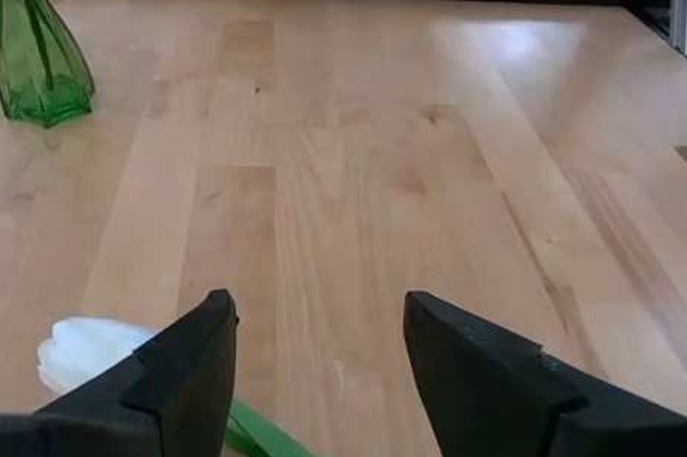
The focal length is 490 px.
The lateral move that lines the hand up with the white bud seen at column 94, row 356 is 2.8 inches to the left.
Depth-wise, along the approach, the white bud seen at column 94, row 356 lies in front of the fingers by 1.5 inches.
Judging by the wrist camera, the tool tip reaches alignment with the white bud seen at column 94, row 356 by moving down.
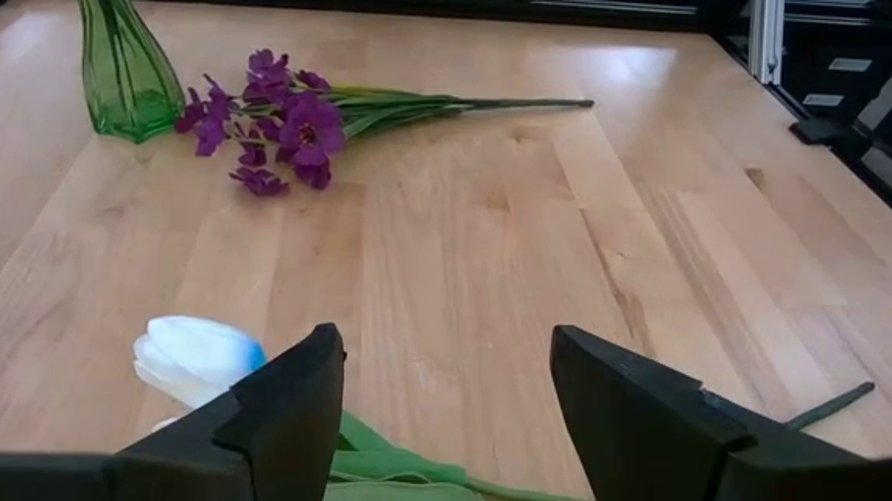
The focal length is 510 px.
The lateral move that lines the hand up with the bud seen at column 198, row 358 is 3.3 inches to the left.
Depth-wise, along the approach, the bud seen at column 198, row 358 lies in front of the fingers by 2.4 inches.
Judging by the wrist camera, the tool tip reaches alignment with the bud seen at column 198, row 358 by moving down.
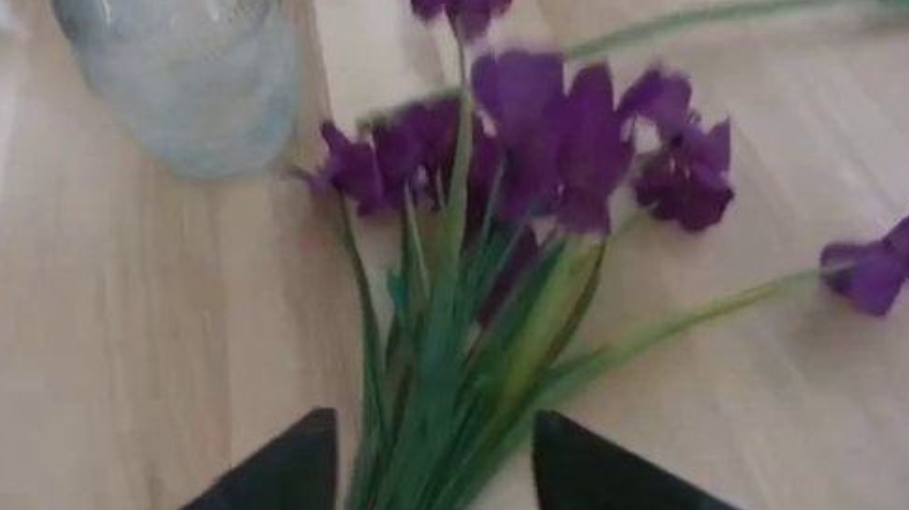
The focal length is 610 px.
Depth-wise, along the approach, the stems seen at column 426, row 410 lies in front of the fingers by 1.8 inches.
